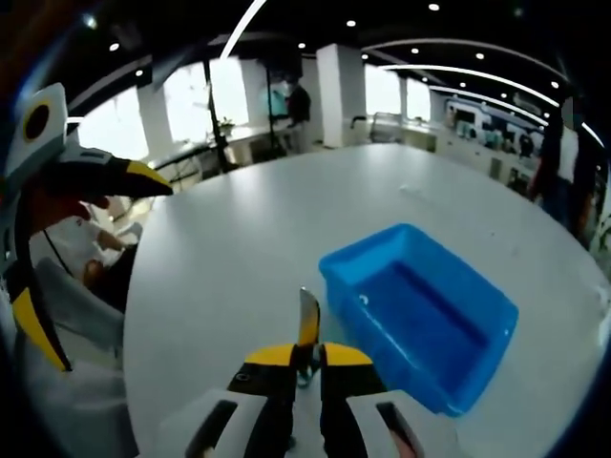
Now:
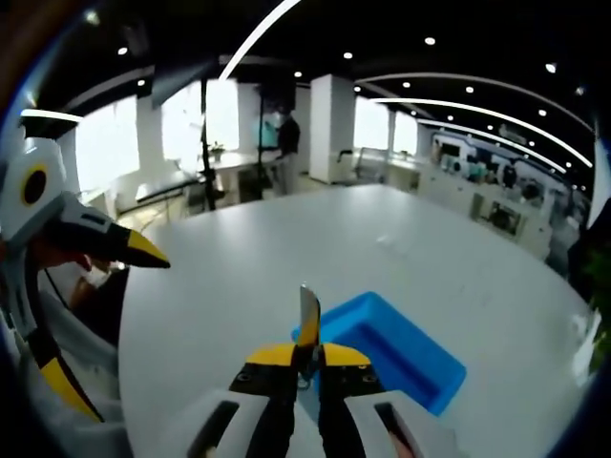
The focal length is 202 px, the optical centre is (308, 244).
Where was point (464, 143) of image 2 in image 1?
[478, 110]
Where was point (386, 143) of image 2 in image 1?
[399, 109]
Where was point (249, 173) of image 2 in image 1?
[262, 143]
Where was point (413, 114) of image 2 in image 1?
[425, 81]
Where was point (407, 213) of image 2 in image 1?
[427, 167]
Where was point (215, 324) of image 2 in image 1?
[228, 274]
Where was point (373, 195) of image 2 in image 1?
[391, 151]
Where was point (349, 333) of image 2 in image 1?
[381, 273]
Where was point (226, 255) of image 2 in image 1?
[241, 207]
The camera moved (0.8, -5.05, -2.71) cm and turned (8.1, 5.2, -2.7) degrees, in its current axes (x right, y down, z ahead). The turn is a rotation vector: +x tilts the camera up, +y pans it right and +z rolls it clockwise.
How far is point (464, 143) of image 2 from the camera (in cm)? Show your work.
Match in image 1: (478, 110)
Lens distortion: too large to triangulate
Estimated depth ~ 325.6 cm
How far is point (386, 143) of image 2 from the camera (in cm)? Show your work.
Match in image 1: (399, 109)
Lens distortion: too large to triangulate
Estimated depth ~ 425.2 cm
